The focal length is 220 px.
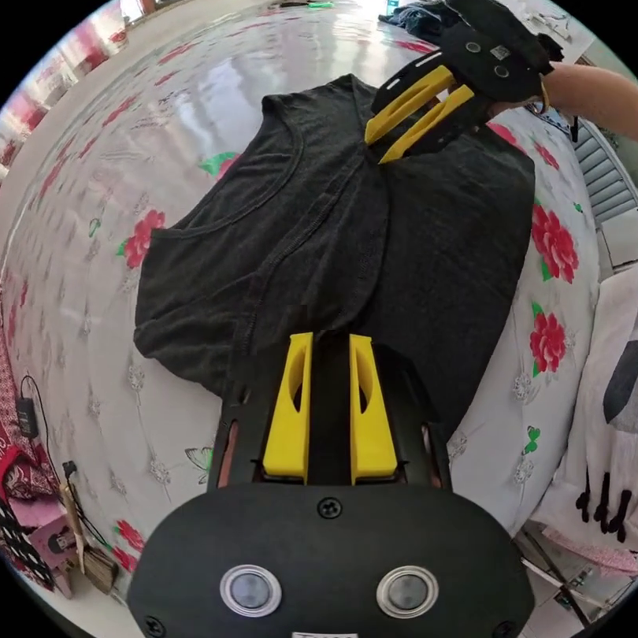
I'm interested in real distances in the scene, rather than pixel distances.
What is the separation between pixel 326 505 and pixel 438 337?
0.589 feet

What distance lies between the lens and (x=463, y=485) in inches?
6.58

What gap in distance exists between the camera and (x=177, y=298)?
0.207 meters

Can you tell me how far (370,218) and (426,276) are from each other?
0.081 meters

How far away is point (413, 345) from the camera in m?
0.185

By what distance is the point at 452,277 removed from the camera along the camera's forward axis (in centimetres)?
18.8

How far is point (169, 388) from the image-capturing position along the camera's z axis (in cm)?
20.0

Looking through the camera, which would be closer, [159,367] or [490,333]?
[490,333]

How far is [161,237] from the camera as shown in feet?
0.696

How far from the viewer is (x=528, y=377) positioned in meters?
0.183

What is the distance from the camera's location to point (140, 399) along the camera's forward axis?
0.200m

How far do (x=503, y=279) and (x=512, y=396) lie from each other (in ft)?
0.444

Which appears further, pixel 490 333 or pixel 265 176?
pixel 265 176

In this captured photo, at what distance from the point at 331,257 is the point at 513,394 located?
25.7 centimetres

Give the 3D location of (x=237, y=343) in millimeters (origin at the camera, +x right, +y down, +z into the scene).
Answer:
(-75, 21, 194)

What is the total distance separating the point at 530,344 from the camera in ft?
0.622

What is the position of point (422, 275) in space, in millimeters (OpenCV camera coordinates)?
(97, -43, 194)

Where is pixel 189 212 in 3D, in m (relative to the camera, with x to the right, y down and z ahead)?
(-0.160, -0.132, 0.230)

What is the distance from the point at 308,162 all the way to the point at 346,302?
175 millimetres

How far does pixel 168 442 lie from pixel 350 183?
35.3cm
